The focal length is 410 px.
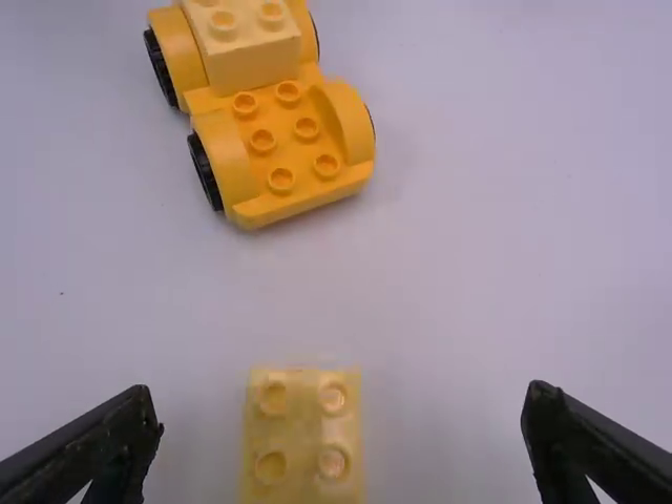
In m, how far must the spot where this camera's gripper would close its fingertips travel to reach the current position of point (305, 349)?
0.04

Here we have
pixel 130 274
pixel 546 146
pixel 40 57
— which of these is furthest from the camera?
pixel 546 146

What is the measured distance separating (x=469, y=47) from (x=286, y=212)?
13.9 cm

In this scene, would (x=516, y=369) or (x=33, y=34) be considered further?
(x=33, y=34)

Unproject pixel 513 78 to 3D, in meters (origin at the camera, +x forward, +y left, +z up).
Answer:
(0.200, -0.087, 0.088)

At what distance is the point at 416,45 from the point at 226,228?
0.428 ft

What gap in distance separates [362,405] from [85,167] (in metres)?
0.13

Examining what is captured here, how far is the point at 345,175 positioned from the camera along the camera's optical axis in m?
0.14

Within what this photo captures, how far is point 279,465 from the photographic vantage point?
10.3 cm

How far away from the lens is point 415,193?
0.545 ft

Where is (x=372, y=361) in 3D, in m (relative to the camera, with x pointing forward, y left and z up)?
(0.139, -0.012, -0.035)

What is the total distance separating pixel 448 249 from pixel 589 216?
69mm

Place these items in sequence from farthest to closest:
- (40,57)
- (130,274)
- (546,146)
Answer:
(546,146), (40,57), (130,274)

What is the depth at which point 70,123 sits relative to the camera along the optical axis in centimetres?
15.4

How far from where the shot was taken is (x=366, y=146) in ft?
0.46

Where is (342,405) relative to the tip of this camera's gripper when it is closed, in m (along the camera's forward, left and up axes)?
(0.017, -0.001, -0.006)

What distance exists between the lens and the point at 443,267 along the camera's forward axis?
156 mm

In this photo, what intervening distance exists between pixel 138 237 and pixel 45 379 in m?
0.05

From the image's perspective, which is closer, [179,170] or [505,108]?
[179,170]

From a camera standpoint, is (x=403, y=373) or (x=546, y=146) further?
(x=546, y=146)

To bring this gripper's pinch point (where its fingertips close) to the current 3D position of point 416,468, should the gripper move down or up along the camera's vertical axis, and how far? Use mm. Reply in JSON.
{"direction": "down", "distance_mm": 32}

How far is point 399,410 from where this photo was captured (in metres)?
0.13

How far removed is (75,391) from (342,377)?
8.0cm

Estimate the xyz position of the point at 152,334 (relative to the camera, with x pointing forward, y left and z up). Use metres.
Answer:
(0.131, 0.059, -0.025)

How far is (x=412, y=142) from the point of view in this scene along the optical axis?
17.6cm

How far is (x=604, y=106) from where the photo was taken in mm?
203

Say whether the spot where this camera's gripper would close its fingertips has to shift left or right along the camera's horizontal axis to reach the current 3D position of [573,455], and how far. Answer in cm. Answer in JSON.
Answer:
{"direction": "right", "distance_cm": 4.3}
